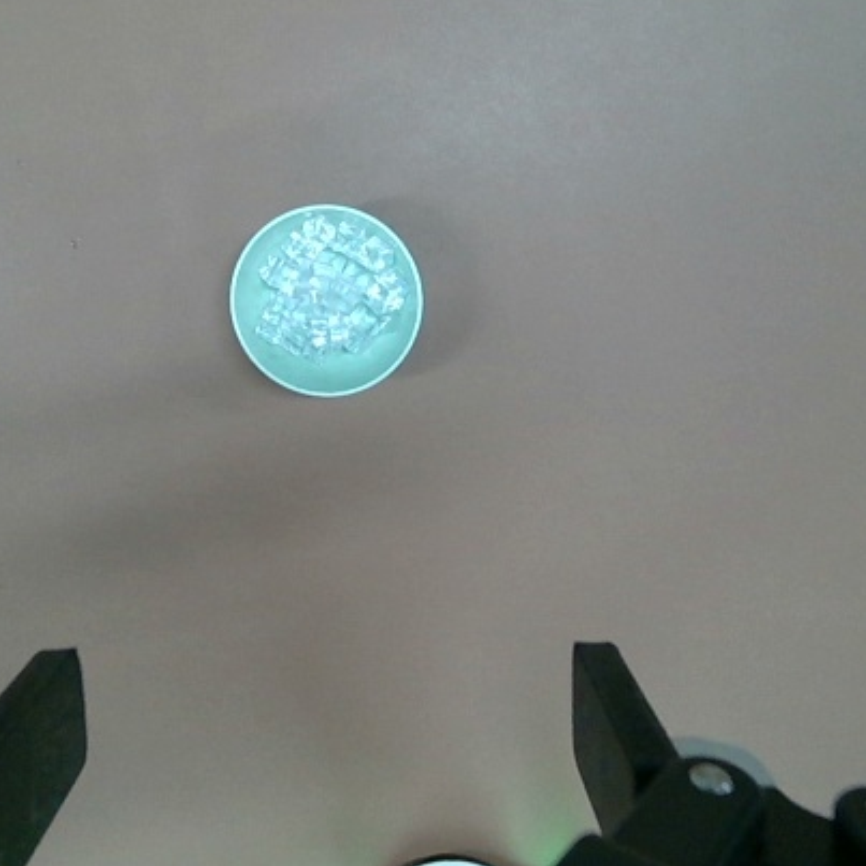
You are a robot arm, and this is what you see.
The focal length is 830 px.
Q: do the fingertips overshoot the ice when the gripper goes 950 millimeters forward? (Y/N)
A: Y
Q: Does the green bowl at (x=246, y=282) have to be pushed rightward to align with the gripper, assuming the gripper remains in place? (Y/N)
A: Y
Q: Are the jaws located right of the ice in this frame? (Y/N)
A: Y
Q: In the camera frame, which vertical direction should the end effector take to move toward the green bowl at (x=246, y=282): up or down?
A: up
